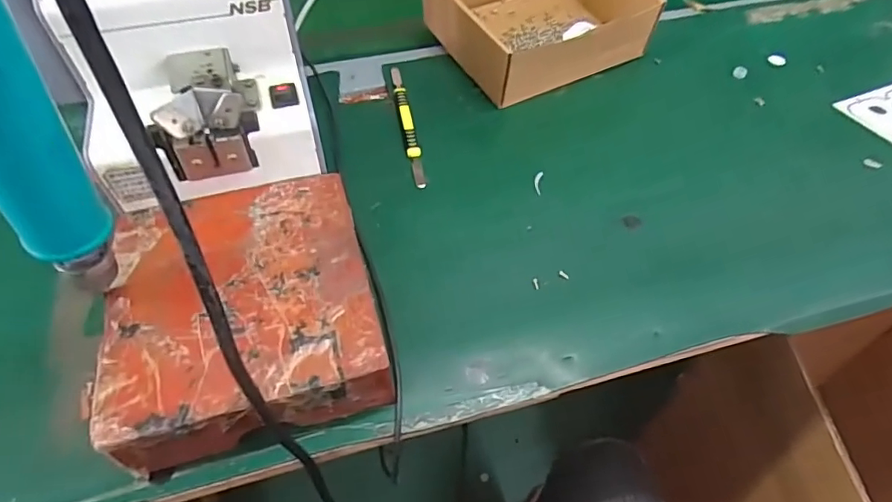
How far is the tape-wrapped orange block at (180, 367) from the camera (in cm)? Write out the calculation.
Opposite edges: (89, 401), (381, 328)
Actual size parallel to the image plane ≈ 16.6 cm
Size in pixels = √((381 - 89)² + (401 - 328)²) = 301 px
Focal length ≈ 530 px
Distance = focal length × actual size / size in pixels = 530 × 16.6 / 301 = 29.2 cm
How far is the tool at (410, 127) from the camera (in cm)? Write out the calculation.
Opposite edges: (391, 67), (423, 189)
Actual size parallel to the image plane ≈ 10.0 cm
Size in pixels = √((423 - 391)² + (189 - 67)²) = 126 px
Distance = focal length × actual size / size in pixels = 530 × 10.0 / 126 = 42.1 cm
